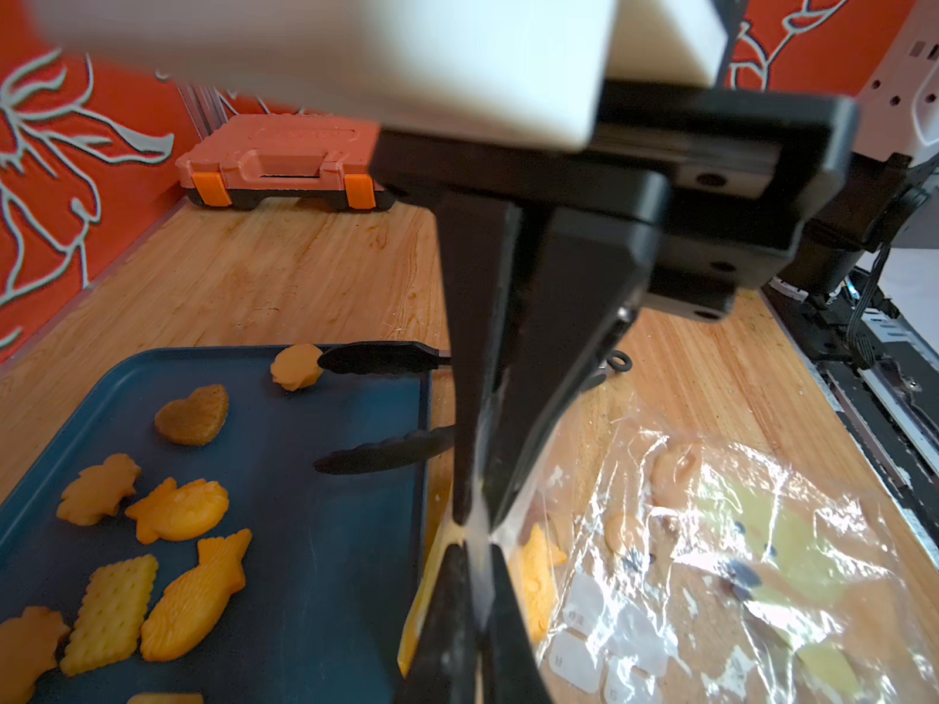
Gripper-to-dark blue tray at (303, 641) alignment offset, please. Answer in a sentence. The move is 9.6 centimetres left and 14.4 centimetres down.
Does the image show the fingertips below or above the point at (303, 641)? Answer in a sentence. In the image, the fingertips are above the point at (303, 641).
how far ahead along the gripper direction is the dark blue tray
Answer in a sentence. It's 5.9 centimetres.
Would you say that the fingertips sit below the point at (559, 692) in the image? No.
